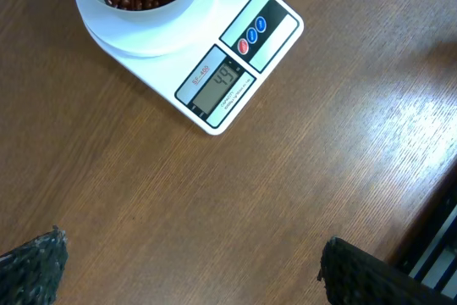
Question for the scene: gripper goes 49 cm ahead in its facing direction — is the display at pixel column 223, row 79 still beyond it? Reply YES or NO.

NO

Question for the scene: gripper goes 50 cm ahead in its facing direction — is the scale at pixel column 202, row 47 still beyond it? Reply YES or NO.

NO

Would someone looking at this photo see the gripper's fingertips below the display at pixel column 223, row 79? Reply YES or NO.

YES

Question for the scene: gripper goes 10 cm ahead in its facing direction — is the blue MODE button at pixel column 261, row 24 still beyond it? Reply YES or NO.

YES

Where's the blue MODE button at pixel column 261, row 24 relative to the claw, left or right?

Right

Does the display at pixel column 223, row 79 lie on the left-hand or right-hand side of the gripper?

Right

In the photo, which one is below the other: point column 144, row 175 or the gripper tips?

The gripper tips

